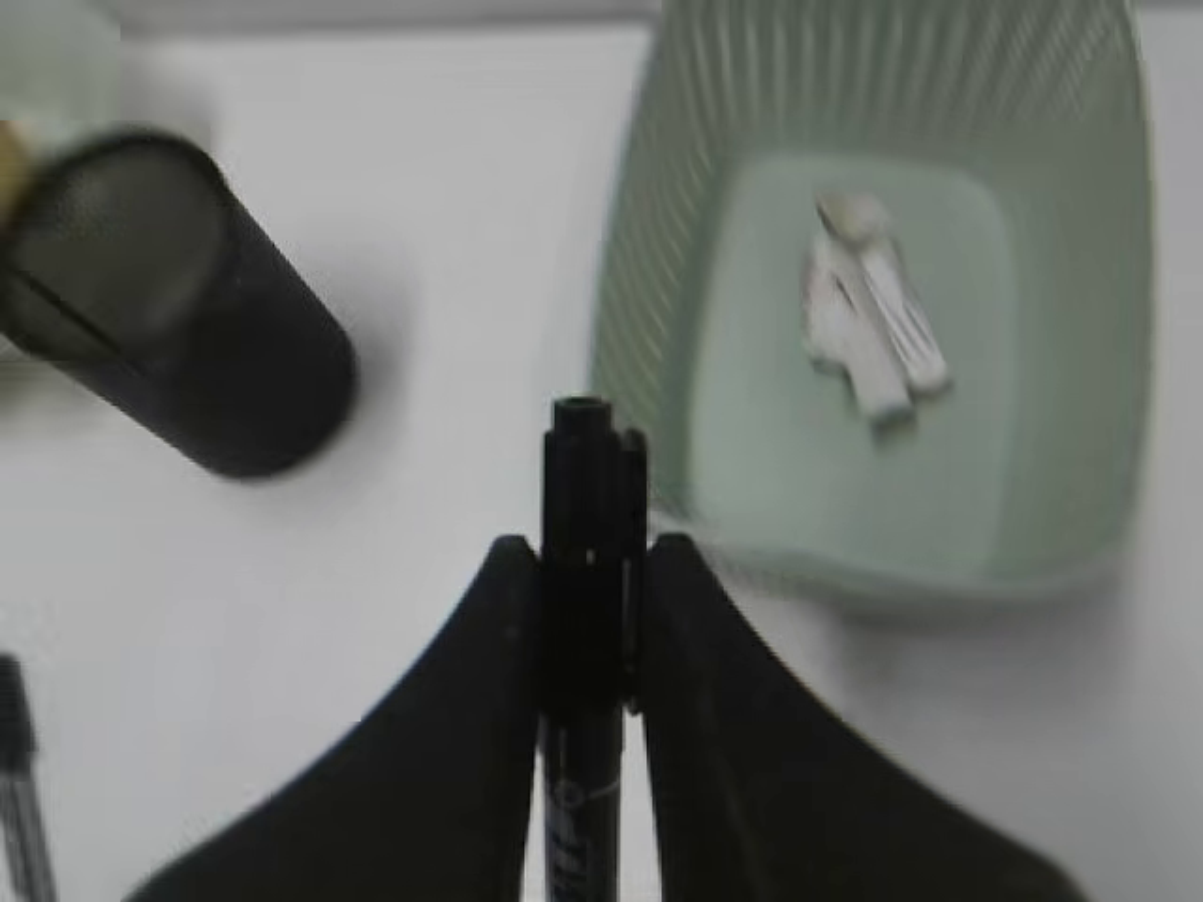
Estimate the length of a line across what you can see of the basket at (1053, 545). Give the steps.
Real size: about 16.3 cm
Edges: (598, 305), (1151, 305)
Apparent size = 1151 - 598 = 553 px
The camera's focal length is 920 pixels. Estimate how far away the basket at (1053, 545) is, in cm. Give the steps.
Distance = focal length * real size / apparent size = 920 * 16.3 / 553 = 27.1 cm
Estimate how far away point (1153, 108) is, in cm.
35.2
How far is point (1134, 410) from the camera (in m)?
0.262
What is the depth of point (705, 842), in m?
0.072
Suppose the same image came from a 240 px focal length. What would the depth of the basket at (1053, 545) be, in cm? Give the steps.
Distance = focal length * real size / apparent size = 240 * 16.3 / 553 = 7.1 cm
